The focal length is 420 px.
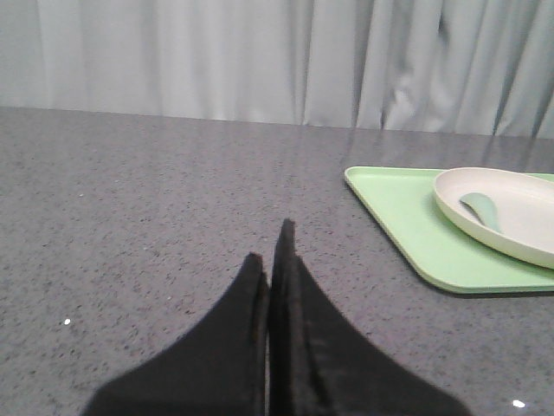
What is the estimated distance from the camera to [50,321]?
0.975 ft

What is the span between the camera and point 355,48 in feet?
2.564

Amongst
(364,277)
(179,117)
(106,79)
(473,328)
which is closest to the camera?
(473,328)

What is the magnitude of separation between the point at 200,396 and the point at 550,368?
1.124ft

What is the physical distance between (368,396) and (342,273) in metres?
0.336

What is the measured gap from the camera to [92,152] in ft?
1.913

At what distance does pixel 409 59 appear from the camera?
2.679ft

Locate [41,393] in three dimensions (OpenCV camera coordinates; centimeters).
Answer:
(-13.6, 11.8, 24.6)

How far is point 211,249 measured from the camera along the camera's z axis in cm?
39.8

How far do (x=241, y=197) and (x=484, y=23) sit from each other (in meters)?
0.615

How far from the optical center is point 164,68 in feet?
2.426

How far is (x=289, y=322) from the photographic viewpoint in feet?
0.268

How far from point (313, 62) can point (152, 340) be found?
60.3 cm

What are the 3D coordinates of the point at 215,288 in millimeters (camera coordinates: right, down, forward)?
(-51, 81, 348)

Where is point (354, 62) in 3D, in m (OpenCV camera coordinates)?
(0.143, -0.234, 0.791)

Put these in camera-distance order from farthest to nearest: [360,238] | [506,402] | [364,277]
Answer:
1. [360,238]
2. [364,277]
3. [506,402]

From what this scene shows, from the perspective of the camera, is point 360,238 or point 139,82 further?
point 139,82

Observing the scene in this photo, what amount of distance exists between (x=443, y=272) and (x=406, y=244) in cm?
5.0

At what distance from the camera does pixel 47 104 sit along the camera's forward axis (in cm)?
72.4

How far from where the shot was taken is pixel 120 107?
75.2 cm

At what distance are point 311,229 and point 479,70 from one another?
604mm

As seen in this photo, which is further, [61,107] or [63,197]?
[61,107]
